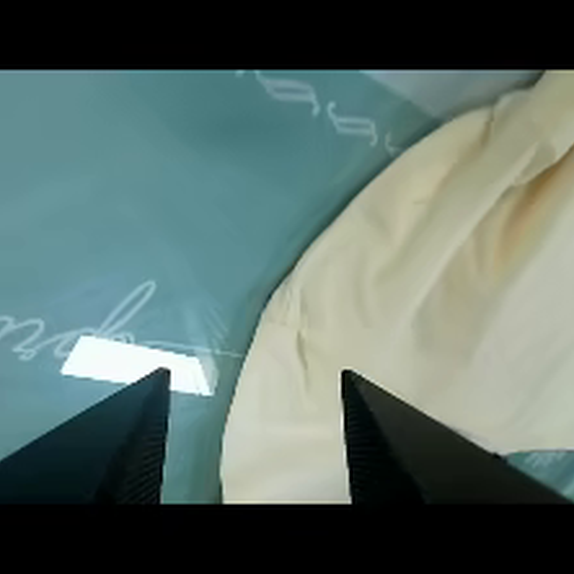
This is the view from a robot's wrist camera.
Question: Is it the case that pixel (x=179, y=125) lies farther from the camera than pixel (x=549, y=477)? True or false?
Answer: false

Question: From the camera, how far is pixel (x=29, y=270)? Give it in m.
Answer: 0.223 m

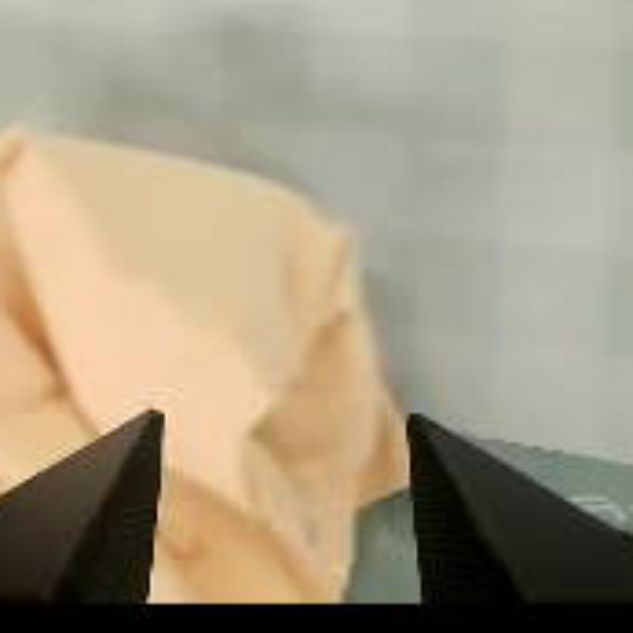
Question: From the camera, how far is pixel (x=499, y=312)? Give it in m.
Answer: 0.344 m

